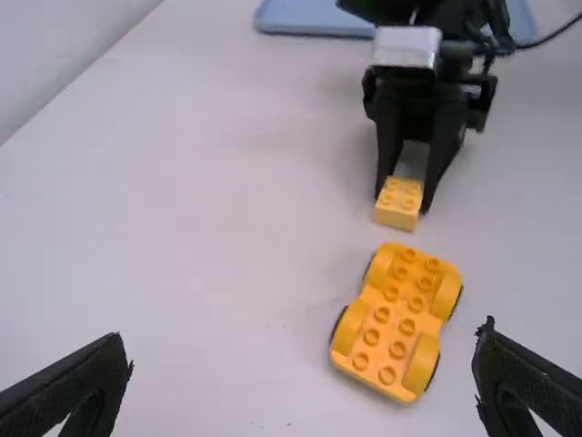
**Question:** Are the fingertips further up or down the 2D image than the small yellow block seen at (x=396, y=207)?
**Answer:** The fingertips are further down in the 2D image.

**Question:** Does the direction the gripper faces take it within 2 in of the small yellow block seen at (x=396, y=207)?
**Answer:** No

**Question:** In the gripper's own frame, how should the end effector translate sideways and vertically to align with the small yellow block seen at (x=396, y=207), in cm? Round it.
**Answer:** The sideways and vertical offset from the gripper's axis to the small yellow block seen at (x=396, y=207) is 7 cm to the right and 4 cm down.

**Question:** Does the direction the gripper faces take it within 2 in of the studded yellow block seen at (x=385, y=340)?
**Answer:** No

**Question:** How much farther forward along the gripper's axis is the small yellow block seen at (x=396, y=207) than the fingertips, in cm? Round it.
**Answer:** Something like 18 cm.

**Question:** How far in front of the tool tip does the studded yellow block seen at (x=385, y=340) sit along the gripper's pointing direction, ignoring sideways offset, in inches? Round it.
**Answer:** Approximately 3 in.

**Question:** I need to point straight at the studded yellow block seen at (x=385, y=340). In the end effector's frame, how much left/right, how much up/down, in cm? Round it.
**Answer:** You'd move 5 cm to the right and 8 cm down.

